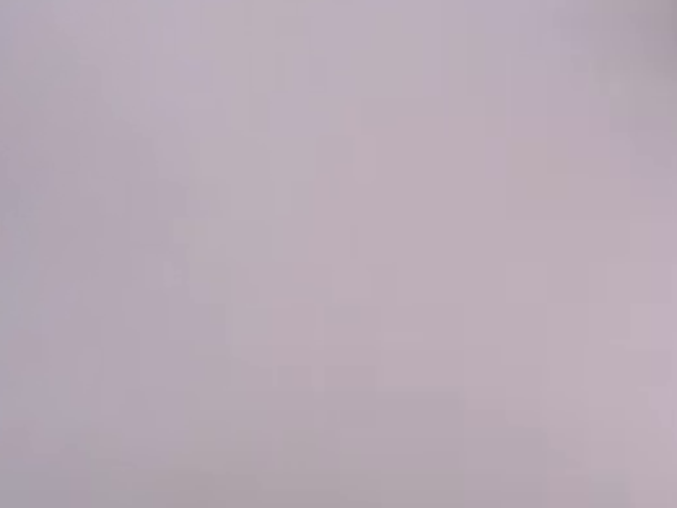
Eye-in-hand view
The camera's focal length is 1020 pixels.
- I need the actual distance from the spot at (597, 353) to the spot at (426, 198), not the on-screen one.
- 3.1 inches
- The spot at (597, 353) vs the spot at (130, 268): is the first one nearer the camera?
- yes
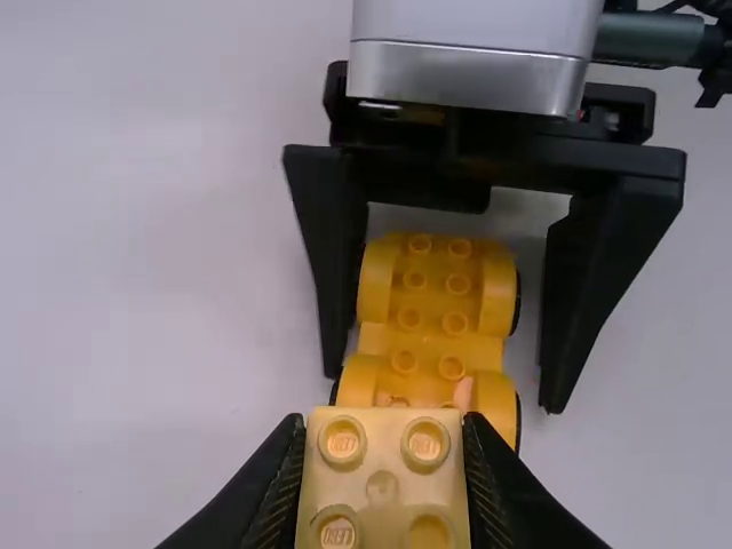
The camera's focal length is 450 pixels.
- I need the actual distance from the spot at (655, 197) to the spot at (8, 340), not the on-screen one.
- 9.7 inches
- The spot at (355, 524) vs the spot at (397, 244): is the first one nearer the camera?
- yes
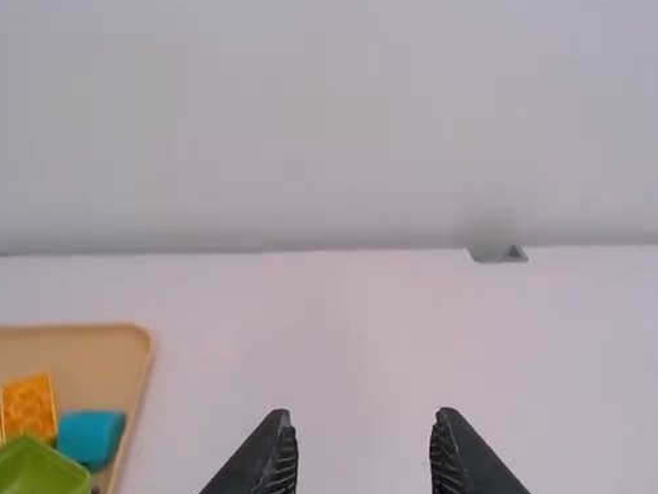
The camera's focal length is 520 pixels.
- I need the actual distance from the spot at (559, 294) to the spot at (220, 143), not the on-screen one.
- 15.4 inches
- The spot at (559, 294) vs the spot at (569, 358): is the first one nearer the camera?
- no
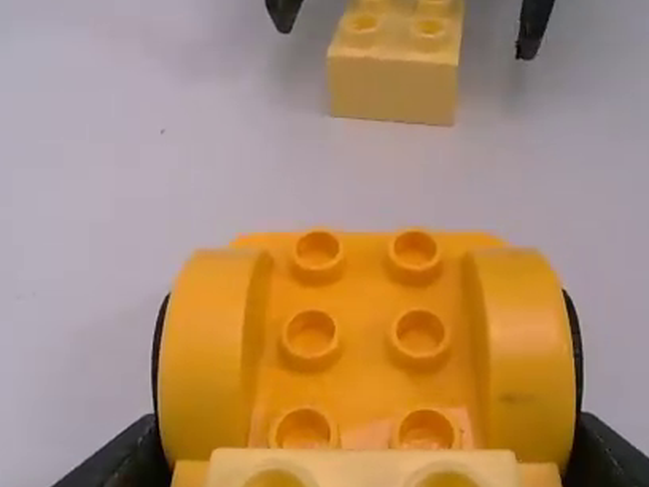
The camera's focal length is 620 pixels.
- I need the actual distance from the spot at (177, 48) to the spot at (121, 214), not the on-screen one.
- 2.7 inches
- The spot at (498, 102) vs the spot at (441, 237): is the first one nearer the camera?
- no
